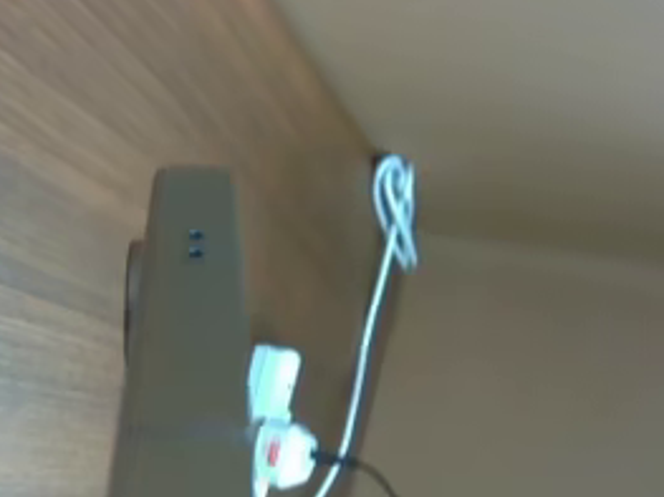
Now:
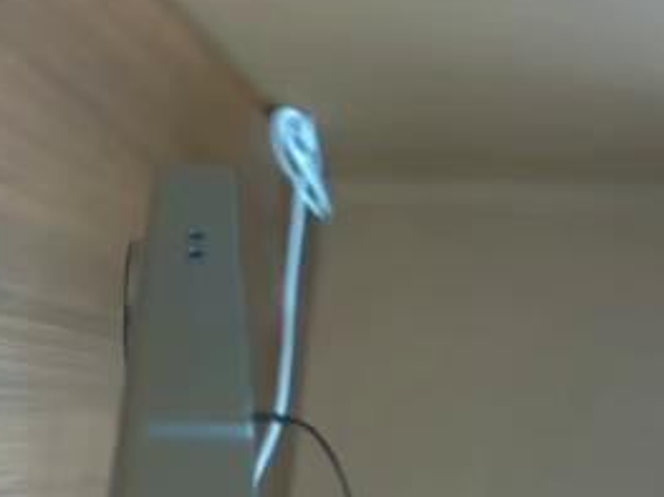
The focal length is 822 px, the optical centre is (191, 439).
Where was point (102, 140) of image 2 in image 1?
[216, 165]
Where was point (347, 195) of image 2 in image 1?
[433, 249]
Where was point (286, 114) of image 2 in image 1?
[388, 163]
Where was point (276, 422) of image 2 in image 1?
[337, 464]
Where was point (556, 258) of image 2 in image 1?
[640, 338]
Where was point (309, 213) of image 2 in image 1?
[395, 261]
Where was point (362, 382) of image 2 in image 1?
[425, 435]
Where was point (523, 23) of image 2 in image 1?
[646, 102]
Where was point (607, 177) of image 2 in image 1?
out of view
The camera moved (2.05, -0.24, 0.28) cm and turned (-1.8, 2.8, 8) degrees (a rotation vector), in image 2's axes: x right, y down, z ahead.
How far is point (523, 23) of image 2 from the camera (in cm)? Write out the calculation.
Same point in image 1: (646, 102)
Lens distortion: too large to triangulate
Depth by eye ≈ 56.9 cm
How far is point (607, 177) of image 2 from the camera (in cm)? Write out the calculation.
Same point in image 1: out of view, so can't triangulate
Depth by eye ≈ 86.8 cm
